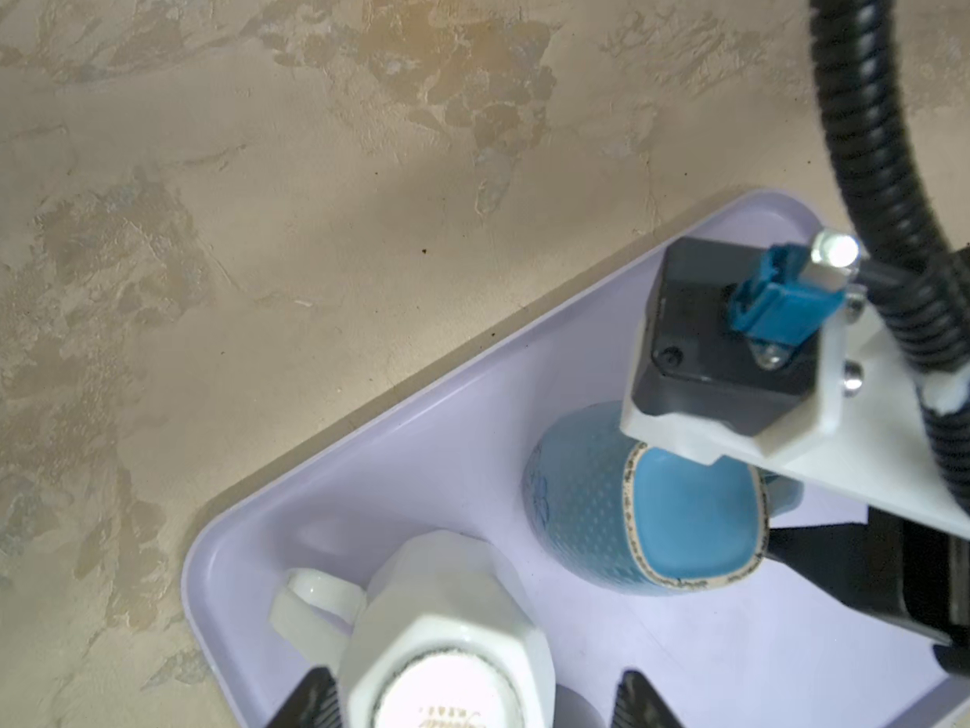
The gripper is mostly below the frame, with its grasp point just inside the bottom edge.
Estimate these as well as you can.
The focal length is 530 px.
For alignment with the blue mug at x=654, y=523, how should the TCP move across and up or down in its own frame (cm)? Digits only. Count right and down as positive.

(5.6, 2.5)

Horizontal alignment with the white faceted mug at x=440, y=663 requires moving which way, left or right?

left

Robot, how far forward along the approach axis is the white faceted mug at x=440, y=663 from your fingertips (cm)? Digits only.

4.2

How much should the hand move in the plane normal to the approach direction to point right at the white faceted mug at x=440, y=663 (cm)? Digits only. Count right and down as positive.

(-1.3, 4.3)

